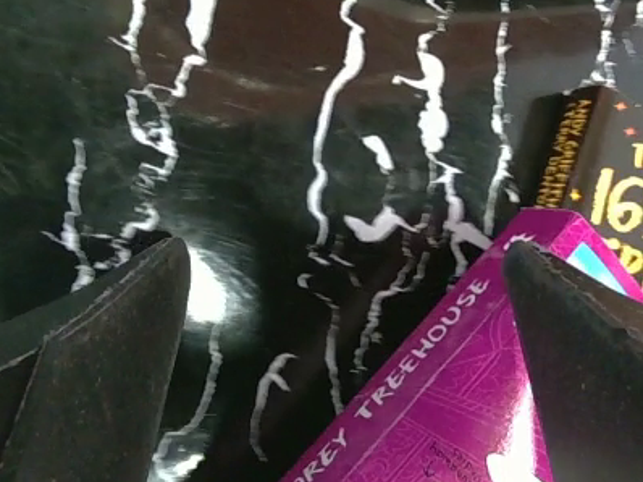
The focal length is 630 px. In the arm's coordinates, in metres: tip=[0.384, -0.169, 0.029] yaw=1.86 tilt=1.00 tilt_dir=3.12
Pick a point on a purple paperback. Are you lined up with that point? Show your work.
Purple paperback: at (432, 465)
Where the gripper would land if lowered vertically: (317, 255)
Offset right in the image ≈ 0.015 m
Offset up in the image ≈ -0.046 m
Image right, in the arm's axes = (cos(yaw), sin(yaw)) = (cos(1.86), sin(1.86)) = (-0.285, 0.958)
Image up, in the arm's axes = (-sin(yaw), cos(yaw)) = (-0.958, -0.285)
Move = offset right × image right + offset up × image up = 0.015 × (-0.285, 0.958) + (-0.046) × (-0.958, -0.285) = (0.040, 0.027) m
Goal = tip + move = (0.384, -0.169) + (0.040, 0.027) = (0.424, -0.142) m
Length of the move = √(0.040² + 0.027²) = 0.048 m
Lined up (within 0.02 m)? 0.048 ≥ 0.02, so no
